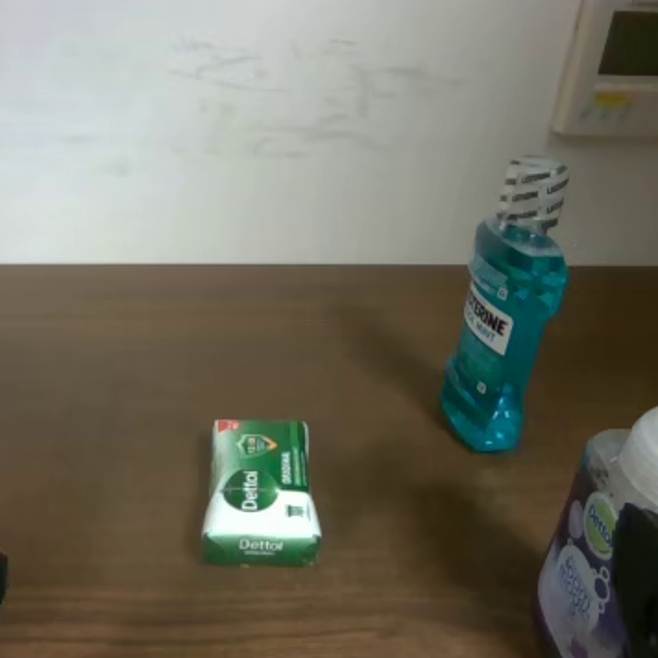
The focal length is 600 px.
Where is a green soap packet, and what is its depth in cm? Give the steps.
Location: (259, 529)
Edges: (211, 492), (309, 492)
Span in pixels = 309 − 211 = 98 px
Real span ≈ 4.9 cm
Depth = focal length × real span ÷ span in pixels = 600 × 4.9 ÷ 98 = 30.0 cm
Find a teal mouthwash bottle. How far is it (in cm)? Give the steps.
Location: (518, 265)
Edges: (479, 450), (542, 158)
Span in pixels = √((542 − 479)² + (450 − 158)²) = 299 px
Real span ≈ 17.7 cm
Depth = focal length × real span ÷ span in pixels = 600 × 17.7 ÷ 299 = 35.5 cm
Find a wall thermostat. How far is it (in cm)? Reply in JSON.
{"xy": [655, 65], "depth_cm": 56.0}
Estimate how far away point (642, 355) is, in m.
0.50
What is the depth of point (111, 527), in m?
0.32
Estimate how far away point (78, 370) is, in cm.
44.5
